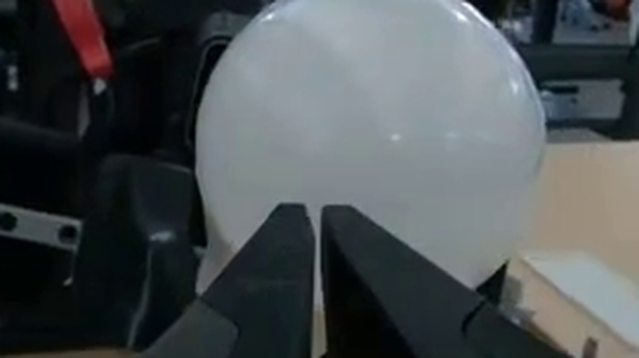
the point at (x=128, y=262) depth from viewpoint = 21.9cm
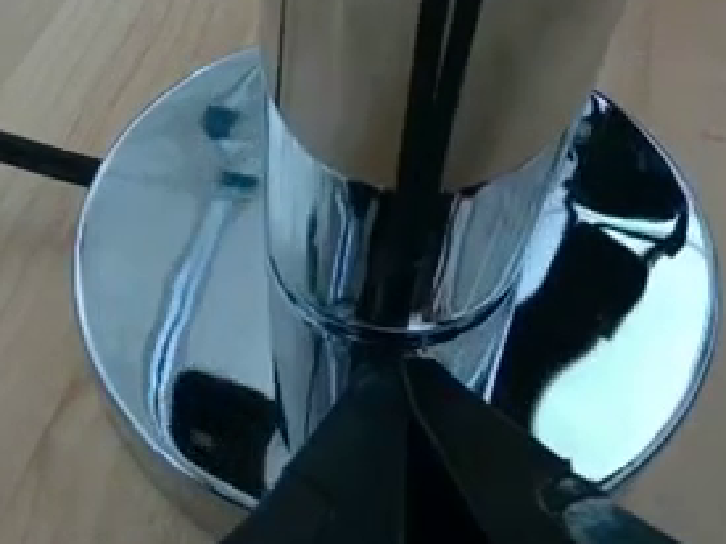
the point at (x=677, y=80) depth from viewpoint = 18.1cm
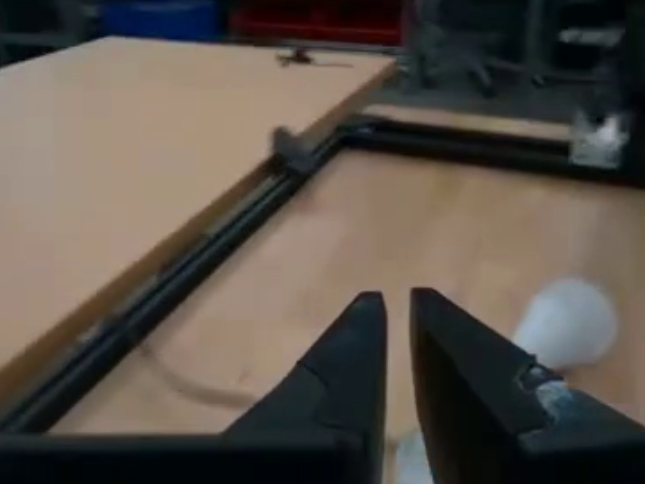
the point at (x=49, y=236) depth from viewpoint = 56.8cm
